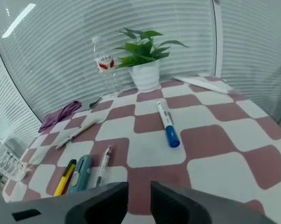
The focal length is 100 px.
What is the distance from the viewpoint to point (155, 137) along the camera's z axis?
0.181 m

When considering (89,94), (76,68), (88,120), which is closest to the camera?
(88,120)

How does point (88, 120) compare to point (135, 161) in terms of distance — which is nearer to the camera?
point (135, 161)

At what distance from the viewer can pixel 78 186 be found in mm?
114

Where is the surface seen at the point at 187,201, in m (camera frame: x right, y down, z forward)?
(0.034, 0.062, 0.052)

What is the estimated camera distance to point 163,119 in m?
0.203

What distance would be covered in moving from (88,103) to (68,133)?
17.4 centimetres

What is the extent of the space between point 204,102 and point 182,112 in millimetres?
73

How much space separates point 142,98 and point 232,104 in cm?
25.5

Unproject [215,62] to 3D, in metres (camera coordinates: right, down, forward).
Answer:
(0.346, -0.242, 0.410)

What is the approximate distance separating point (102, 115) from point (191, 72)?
16.93 inches

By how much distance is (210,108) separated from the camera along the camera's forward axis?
215 millimetres

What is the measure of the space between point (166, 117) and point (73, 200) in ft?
0.617

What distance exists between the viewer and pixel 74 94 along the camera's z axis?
1.638ft

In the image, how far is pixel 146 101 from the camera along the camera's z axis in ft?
1.029

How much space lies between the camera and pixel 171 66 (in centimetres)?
44.6

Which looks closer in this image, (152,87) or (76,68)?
(152,87)

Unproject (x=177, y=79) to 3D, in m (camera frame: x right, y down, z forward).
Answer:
(0.147, -0.134, 0.400)

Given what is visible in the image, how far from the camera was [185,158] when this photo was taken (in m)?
0.133

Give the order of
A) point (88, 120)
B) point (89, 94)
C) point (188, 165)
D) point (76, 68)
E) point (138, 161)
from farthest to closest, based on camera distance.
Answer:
point (89, 94), point (76, 68), point (88, 120), point (138, 161), point (188, 165)

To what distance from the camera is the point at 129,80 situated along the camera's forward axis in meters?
0.460

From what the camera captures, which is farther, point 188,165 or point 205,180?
point 188,165

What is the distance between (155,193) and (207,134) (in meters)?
0.136
